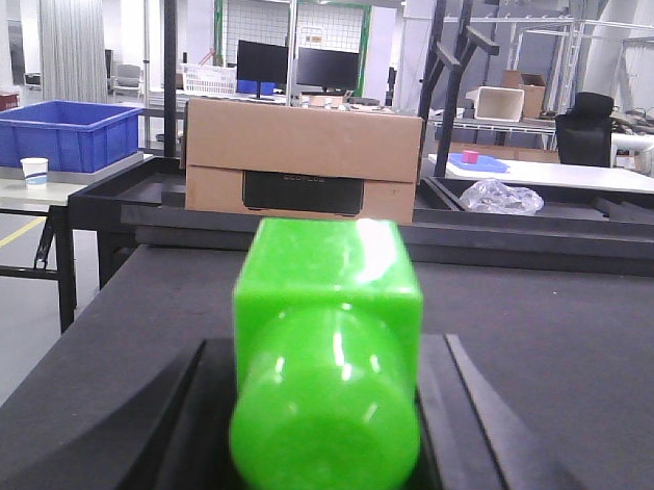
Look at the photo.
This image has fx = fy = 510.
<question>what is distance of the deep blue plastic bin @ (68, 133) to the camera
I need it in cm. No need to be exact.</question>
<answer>146 centimeters.</answer>
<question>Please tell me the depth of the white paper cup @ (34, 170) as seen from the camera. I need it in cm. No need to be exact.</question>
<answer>140 centimeters.</answer>
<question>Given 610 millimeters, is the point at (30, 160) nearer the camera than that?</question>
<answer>No.</answer>
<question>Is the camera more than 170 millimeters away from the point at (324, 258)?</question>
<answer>No.</answer>
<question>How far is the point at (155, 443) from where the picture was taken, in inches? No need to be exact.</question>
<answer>3 inches.</answer>
